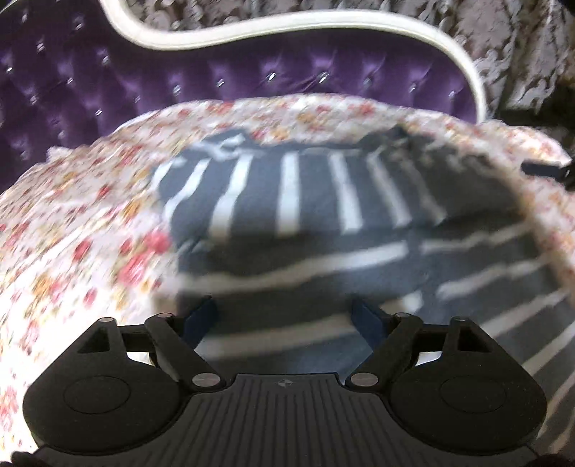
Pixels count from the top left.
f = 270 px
### Estimate the distance from the camera to the spot at x=336, y=240. Report lengths in mm. Reply in plain English.
The spot at x=336, y=240 sits about 173 millimeters away.

### Is a purple headboard visible? Answer yes or no.
Yes

### What's the as-the-crow-flies distance from the spot at x=381, y=370 to the spot at x=298, y=419 (mm)? Reply in plain English.
29 millimeters

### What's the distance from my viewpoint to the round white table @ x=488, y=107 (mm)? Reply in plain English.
This photo doesn't show any round white table.

